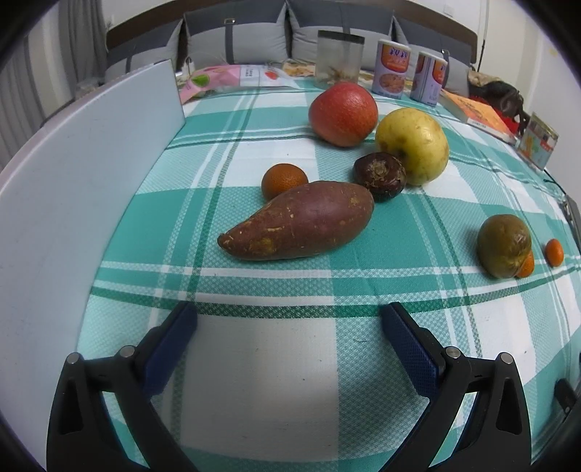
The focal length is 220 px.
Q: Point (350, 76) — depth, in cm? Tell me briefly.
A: The range from the camera to point (350, 76) is 31.8 centimetres.
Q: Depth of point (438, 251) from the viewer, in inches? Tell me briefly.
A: From where the picture was taken, point (438, 251) is about 5.2 inches away.
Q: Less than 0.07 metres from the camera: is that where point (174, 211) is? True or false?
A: False.
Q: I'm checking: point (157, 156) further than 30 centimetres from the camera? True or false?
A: False.
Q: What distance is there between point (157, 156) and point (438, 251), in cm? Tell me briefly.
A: In the real scene, point (157, 156) and point (438, 251) are separated by 27.6 centimetres, point to point.
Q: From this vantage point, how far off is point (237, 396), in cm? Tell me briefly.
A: From the viewpoint of this photo, point (237, 396) is 8.6 centimetres away.
